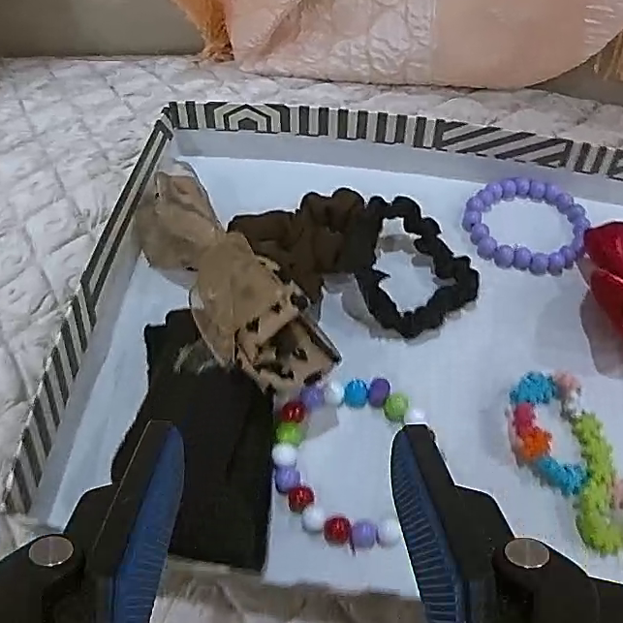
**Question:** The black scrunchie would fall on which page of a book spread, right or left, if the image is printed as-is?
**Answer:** right

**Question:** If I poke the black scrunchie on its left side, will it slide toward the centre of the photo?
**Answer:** no

